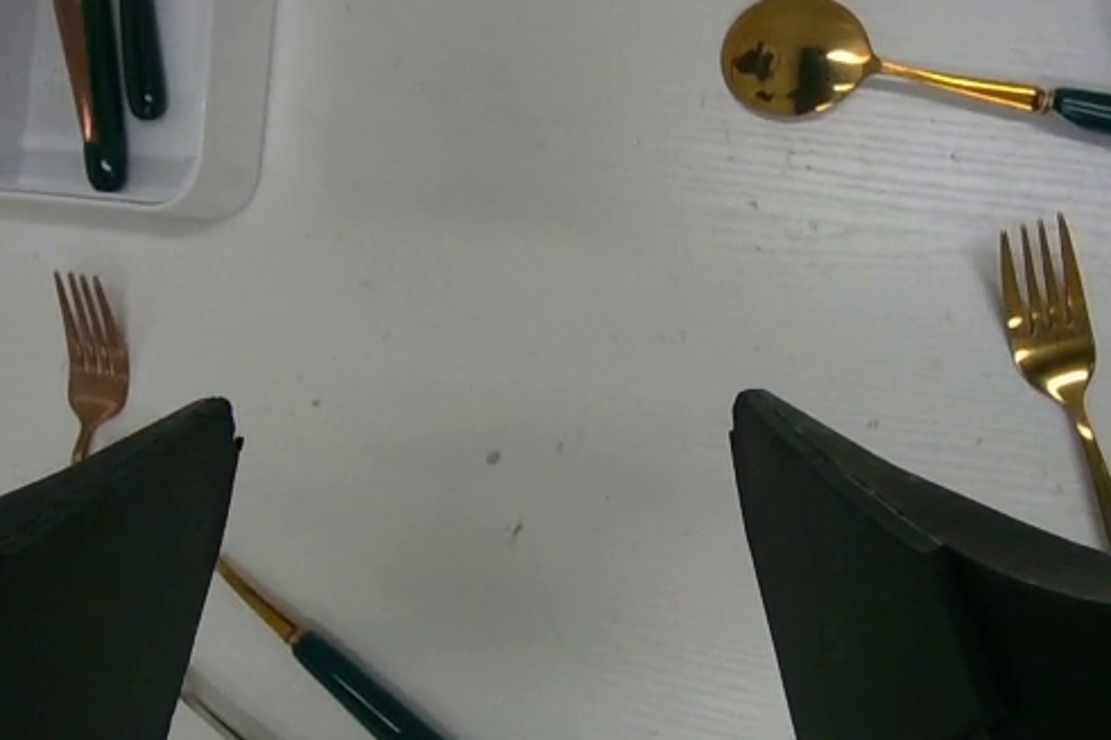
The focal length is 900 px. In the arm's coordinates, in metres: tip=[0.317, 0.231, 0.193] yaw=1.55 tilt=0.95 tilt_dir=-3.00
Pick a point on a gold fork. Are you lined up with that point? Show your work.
Gold fork: at (1057, 317)
Going straight down, the gripper lands at: (609, 381)
Error right in the picture ≈ 0.143 m
Error up in the picture ≈ 0.020 m
Picture right, in the arm's axes = (cos(yaw), sin(yaw)) = (cos(1.55), sin(1.55)) = (0.021, 1.000)
Picture up, in the arm's axes = (-sin(yaw), cos(yaw)) = (-1.000, 0.021)
Move = error right * picture right + error up * picture up = 0.143 * (0.021, 1.000) + 0.020 * (-1.000, 0.021) = (-0.017, 0.143) m
Target = tip + move = (0.317, 0.231) + (-0.017, 0.143) = (0.300, 0.374) m
Distance to move = sqrt((-0.017)^2 + 0.143^2) = 0.144 m
Lined up (within 0.02 m)? 0.144 >= 0.02, so no
